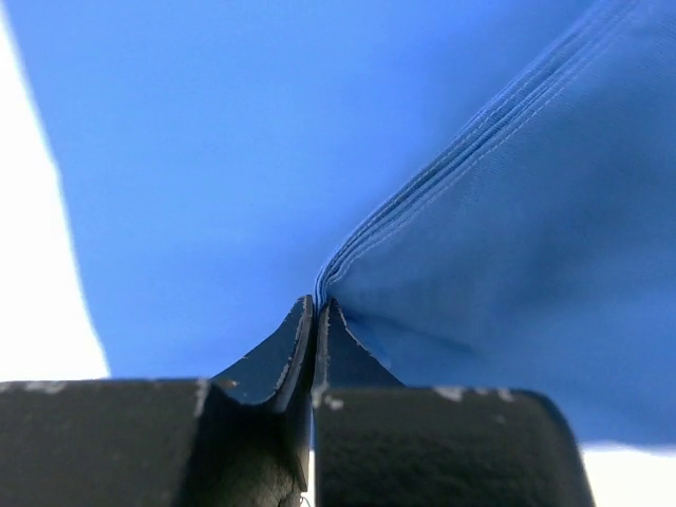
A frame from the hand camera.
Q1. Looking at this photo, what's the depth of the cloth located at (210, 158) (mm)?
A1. 236 millimeters

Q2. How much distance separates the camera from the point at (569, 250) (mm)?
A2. 188 millimeters

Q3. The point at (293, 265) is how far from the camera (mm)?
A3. 240 millimeters

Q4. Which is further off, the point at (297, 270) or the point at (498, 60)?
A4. the point at (297, 270)

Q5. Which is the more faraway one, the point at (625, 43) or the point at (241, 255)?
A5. the point at (241, 255)

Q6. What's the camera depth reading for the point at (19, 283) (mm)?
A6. 334 millimeters

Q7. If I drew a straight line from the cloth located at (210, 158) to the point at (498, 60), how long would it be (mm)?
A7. 155 millimeters

